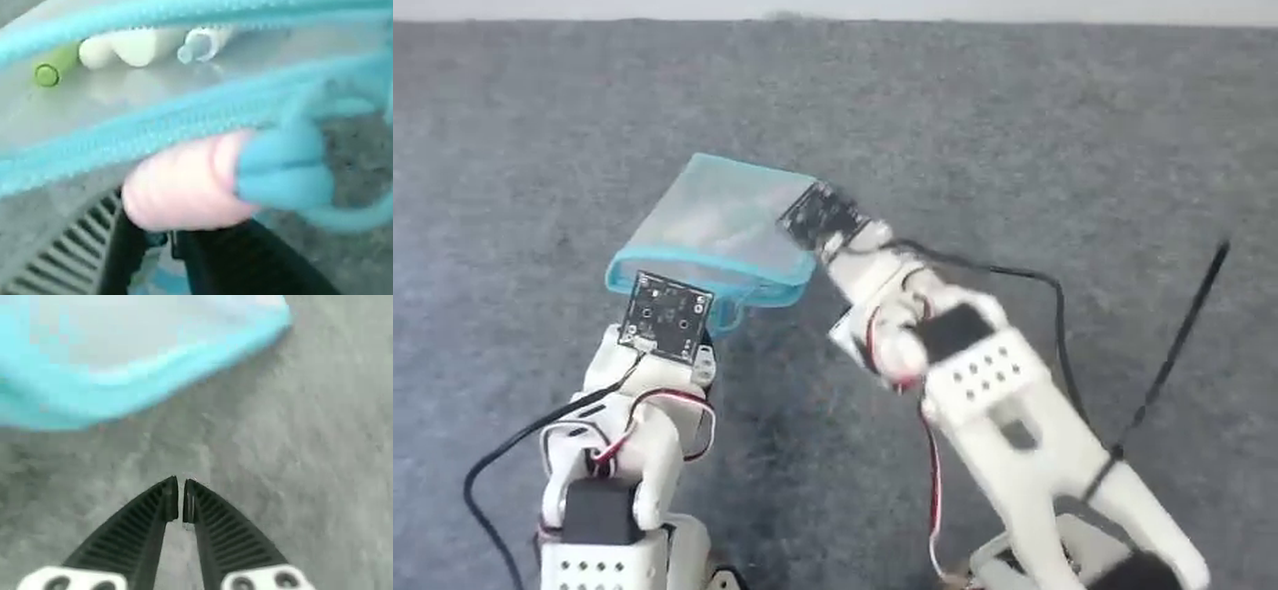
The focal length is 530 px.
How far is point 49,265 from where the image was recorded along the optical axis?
0.319 ft

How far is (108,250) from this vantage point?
10.2 centimetres

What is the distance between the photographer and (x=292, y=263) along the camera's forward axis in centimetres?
10.0

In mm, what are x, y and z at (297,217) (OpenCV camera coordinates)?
(38, 26, 203)

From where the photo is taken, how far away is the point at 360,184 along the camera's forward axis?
202 millimetres

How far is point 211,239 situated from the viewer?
11.1cm

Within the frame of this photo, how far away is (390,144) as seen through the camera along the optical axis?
205 mm

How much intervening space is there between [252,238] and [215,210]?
0.017 meters

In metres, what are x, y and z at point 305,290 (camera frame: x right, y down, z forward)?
(0.018, 0.024, 0.092)

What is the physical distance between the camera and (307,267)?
0.325ft

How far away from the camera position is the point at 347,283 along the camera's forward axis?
19.1 cm

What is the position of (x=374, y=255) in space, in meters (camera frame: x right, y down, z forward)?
(0.063, 0.038, 0.192)

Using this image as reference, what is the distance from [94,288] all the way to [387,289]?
5.03 inches

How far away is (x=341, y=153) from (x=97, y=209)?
12.2 cm

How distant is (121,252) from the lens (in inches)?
4.15
